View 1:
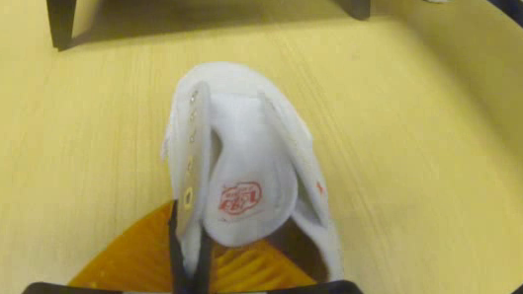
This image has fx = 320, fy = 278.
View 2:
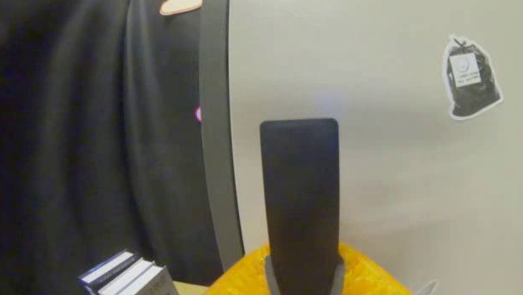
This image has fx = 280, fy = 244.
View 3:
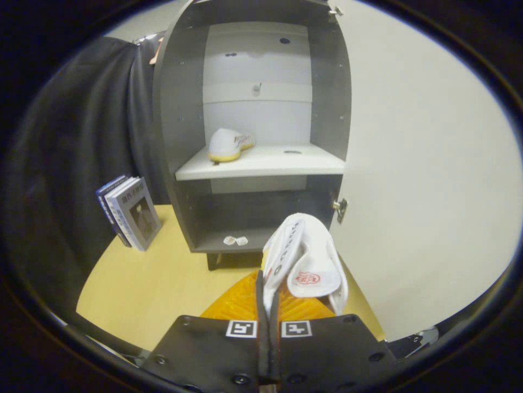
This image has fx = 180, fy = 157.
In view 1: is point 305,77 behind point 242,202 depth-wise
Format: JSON {"answer": true}
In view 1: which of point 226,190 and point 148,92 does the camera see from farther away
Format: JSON {"answer": "point 148,92"}
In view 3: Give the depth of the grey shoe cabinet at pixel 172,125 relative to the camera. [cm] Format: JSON {"answer_cm": 27.5}
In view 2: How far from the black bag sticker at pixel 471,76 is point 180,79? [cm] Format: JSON {"answer_cm": 73.2}
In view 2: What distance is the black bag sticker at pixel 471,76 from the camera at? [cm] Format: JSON {"answer_cm": 11.5}
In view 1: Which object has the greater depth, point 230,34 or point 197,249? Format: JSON {"answer": "point 230,34"}
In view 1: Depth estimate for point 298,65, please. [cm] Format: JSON {"answer_cm": 26.9}
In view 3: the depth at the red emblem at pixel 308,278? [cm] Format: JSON {"answer_cm": 11.3}
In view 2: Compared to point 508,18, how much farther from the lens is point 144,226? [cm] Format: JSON {"answer_cm": 68.0}
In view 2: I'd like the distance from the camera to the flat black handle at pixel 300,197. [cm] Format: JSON {"answer_cm": 10.6}
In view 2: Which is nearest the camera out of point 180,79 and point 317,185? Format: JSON {"answer": "point 317,185"}
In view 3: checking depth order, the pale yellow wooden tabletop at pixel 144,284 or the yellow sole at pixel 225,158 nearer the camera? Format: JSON {"answer": "yellow sole"}
